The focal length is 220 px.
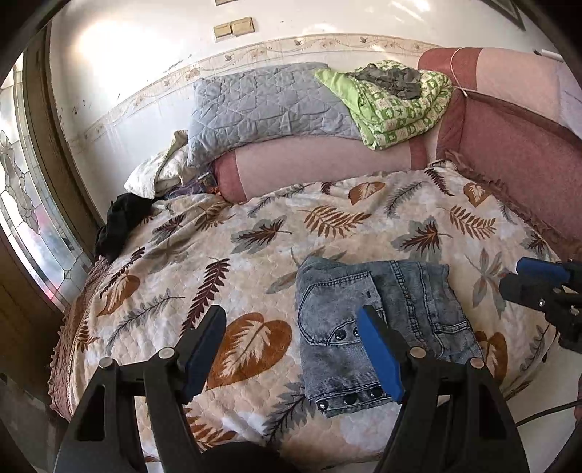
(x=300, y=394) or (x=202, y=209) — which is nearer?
(x=300, y=394)

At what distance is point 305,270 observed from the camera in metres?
0.372

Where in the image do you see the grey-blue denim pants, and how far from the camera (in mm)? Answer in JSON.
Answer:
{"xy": [339, 303], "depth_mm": 296}

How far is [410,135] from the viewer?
0.603 metres

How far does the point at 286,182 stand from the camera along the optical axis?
734mm

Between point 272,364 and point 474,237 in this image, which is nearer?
point 272,364

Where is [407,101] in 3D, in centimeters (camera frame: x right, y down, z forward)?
(38.2, -48.2, 53.1)

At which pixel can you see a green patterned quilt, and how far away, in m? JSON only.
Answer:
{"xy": [393, 102], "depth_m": 0.523}

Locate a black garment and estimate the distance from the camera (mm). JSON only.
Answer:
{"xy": [120, 222], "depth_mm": 643}

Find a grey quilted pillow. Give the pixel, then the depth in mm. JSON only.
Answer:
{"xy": [262, 106], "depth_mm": 617}

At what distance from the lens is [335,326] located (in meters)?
0.275

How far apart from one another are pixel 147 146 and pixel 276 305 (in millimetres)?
1028

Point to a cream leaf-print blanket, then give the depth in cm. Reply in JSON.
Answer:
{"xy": [255, 233], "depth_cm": 55.9}

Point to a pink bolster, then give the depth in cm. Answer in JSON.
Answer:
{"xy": [320, 167], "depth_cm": 71.2}

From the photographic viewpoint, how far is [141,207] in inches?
28.14

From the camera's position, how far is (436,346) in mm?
212

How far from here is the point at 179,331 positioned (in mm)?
352

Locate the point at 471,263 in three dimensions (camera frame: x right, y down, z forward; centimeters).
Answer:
(36.5, 2.7, 33.7)

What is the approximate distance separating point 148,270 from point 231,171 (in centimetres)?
42.6

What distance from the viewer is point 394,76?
55.0 centimetres

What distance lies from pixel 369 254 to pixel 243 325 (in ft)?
0.901

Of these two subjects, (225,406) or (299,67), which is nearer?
(225,406)

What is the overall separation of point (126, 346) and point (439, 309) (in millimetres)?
557
